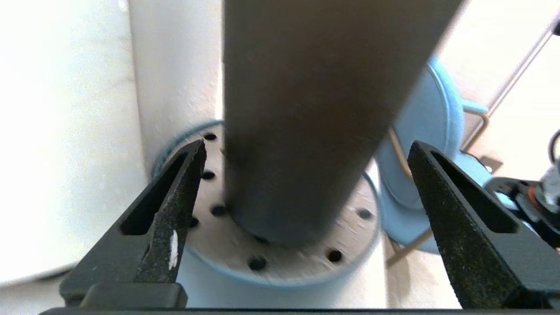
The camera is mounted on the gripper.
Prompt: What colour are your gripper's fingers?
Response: Your gripper's fingers are black.

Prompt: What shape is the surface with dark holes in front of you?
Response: It is round, like a disc.

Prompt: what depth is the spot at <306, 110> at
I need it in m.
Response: 0.10m

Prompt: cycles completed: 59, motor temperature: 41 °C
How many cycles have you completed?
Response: I have completed 59 cycles.

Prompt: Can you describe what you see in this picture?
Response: I see my two gripper fingers on either side of a blurry brown cylinder-like object, with a round surface dotted with dark holes beneath it, a white panel on the left and a light blue rounded object on the right.

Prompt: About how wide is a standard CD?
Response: A standard CD is about 12 centimetres across.

